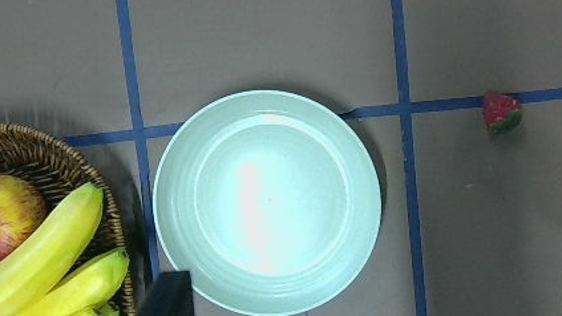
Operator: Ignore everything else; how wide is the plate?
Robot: ~19.6 cm.
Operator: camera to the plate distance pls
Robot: ~55.0 cm.
